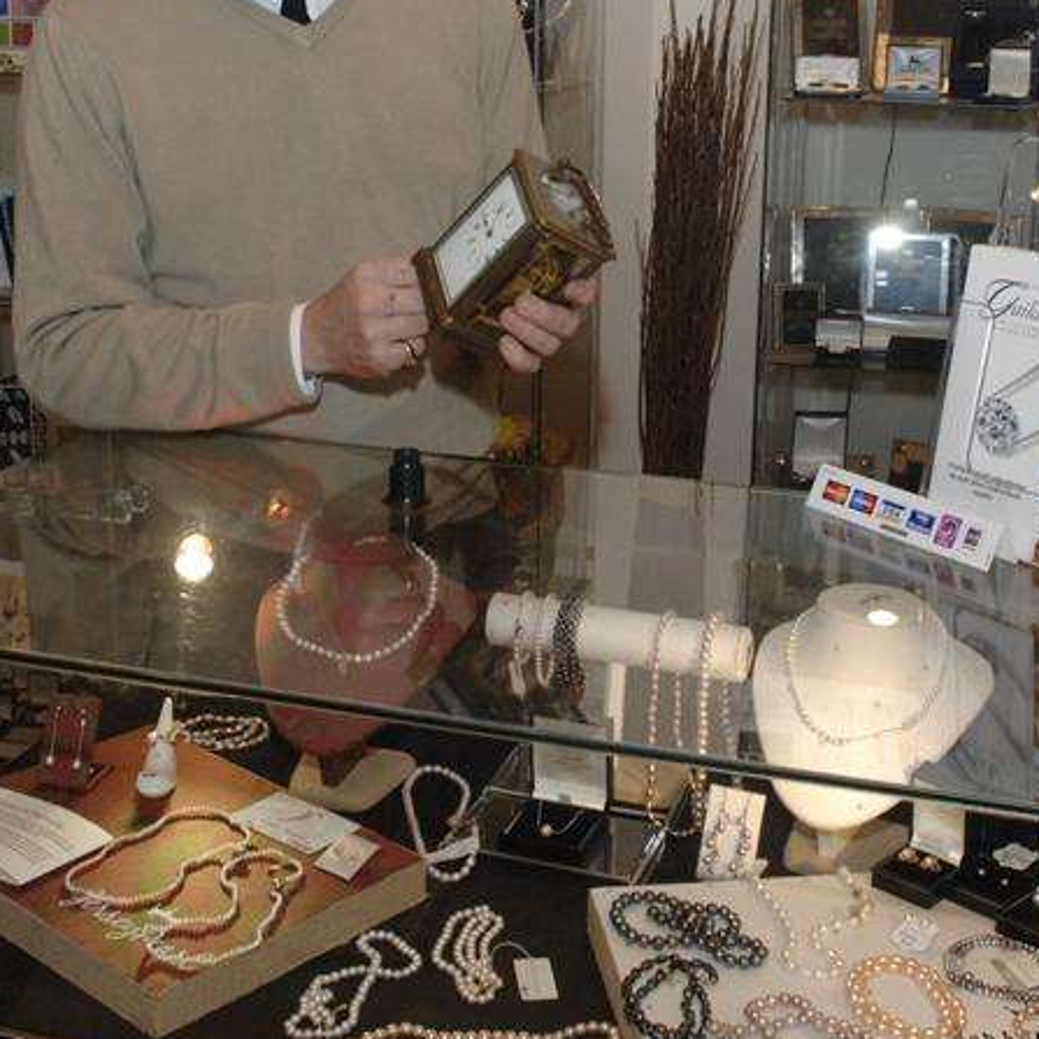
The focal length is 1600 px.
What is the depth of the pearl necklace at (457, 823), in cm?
144.3
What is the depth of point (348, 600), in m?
1.404
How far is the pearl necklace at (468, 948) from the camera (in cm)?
135.2
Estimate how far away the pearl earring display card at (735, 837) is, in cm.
136.4
